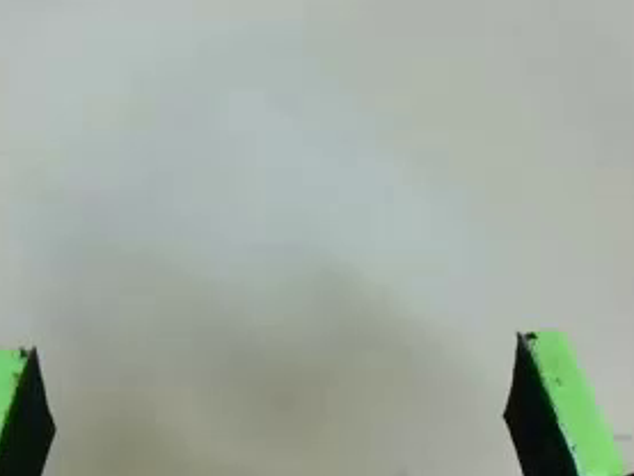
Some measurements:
Checking: how far is the spot at (x=603, y=92) from the spot at (x=280, y=378)? Measure in cm. Answer: 14.7 centimetres
Give the depth of the spot at (x=280, y=378) relative to the camera. Measure in cm. Answer: 25.6 centimetres
I'd like to know the distance between the spot at (x=353, y=195) and the spot at (x=65, y=465). Measure in cm. Answer: 12.2 centimetres
how far is the spot at (x=419, y=225) from the spot at (x=369, y=60) in real life
Measure in cm. Answer: 5.5 centimetres
Check whether the distance from the camera to the spot at (x=353, y=195) is below 10 centimetres. Answer: No
I need to know which is nearer the camera, the spot at (x=603, y=92) or the spot at (x=65, y=465). Answer: The spot at (x=65, y=465)
Estimate depth: the spot at (x=94, y=449). Measure in cm. Answer: 24.4 centimetres
